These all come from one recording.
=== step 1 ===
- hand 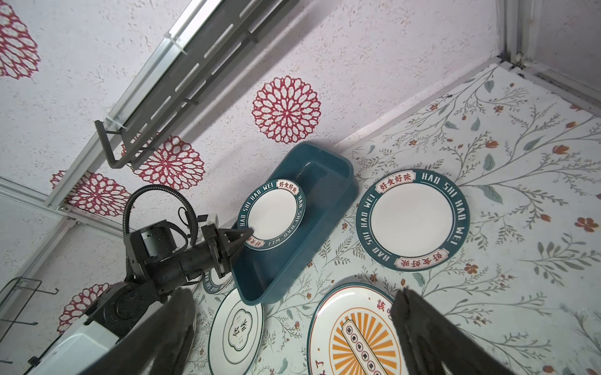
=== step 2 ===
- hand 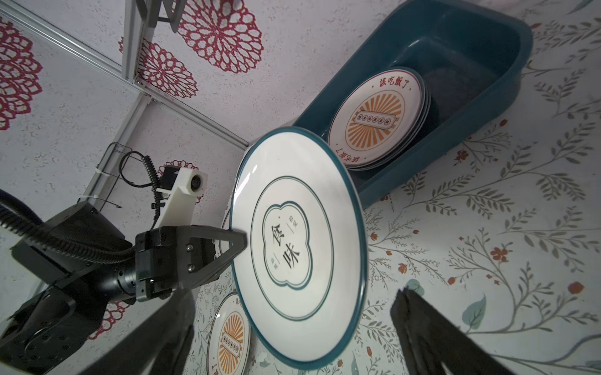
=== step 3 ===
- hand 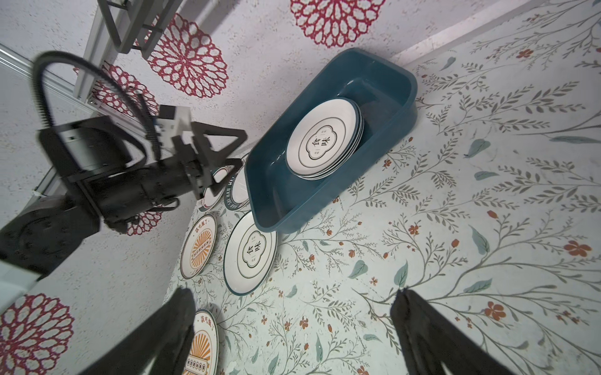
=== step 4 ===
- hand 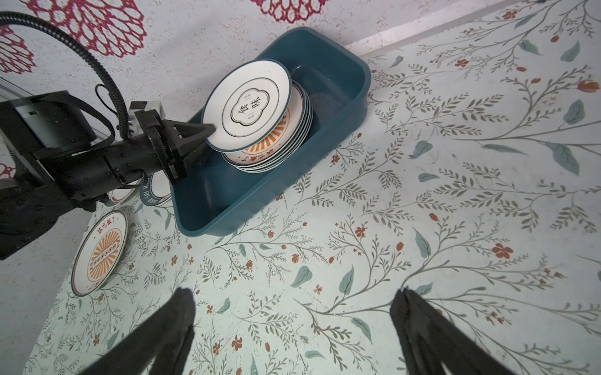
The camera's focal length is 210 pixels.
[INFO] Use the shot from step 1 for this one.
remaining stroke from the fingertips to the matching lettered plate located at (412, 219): 24.2cm
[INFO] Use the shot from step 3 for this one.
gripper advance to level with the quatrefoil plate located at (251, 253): 29.9cm
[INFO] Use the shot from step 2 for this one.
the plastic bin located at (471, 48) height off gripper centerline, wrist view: 11.1cm up
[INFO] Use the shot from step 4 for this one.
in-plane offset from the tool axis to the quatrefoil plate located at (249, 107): 8.3cm left, then 3.2cm up
